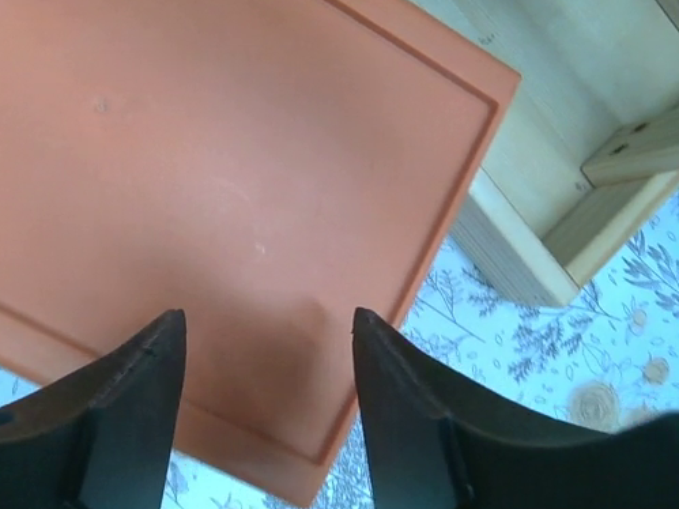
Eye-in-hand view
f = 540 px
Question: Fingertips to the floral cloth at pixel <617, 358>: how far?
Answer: 31.6 centimetres

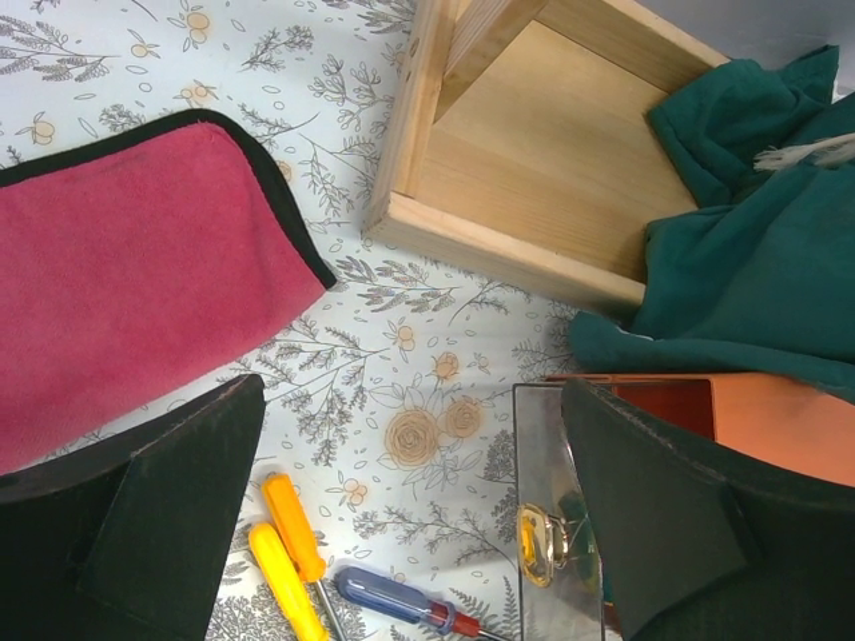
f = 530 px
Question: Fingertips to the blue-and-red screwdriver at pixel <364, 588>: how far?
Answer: 22.7 centimetres

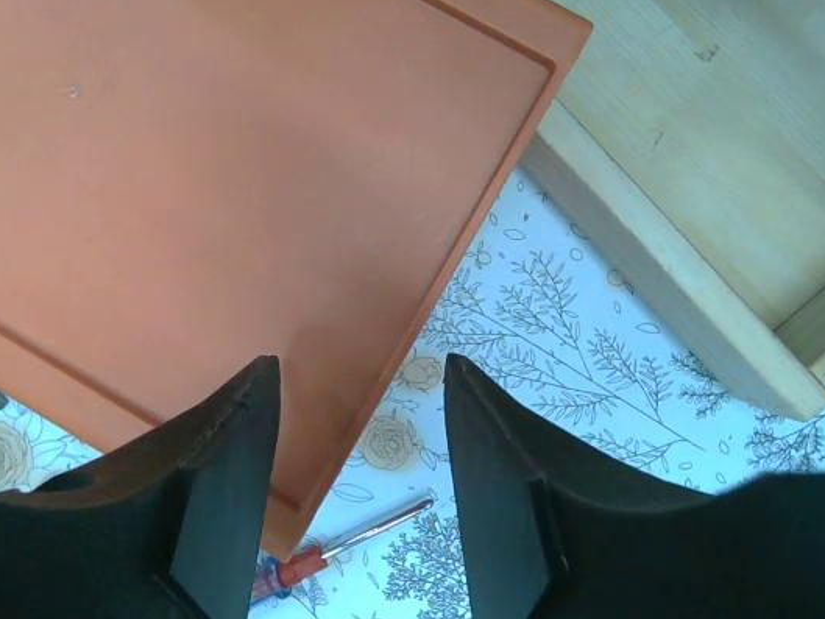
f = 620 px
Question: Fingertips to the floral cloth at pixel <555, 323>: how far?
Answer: 18.0 centimetres

